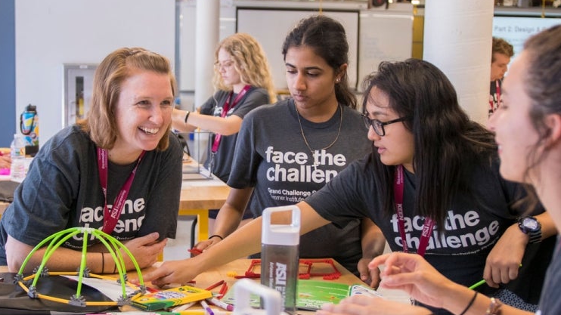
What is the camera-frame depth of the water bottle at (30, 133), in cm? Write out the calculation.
Opposite edges: (30, 104), (30, 156)
Actual span parallel to the image plane ≈ 34.0 cm
Span in pixels = 156 - 104 = 52 px
Focal length ≈ 770 px
Depth = focal length × actual span / span in pixels = 770 × 34.0 / 52 = 503.5 cm
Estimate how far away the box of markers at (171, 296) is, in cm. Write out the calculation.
Opposite edges: (130, 303), (212, 293)
Actual span parallel to the image plane ≈ 21.4 cm
Span in pixels = √((212 - 130)² + (303 - 293)²) = 83 px
Depth = focal length × actual span / span in pixels = 770 × 21.4 / 83 = 198.5 cm
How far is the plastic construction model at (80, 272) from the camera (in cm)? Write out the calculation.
Opposite edges: (14, 277), (142, 274)
Actual span parallel to the image plane ≈ 33.9 cm
Span in pixels = √((142 - 14)² + (277 - 274)²) = 128 px
Depth = focal length × actual span / span in pixels = 770 × 33.9 / 128 = 203.9 cm
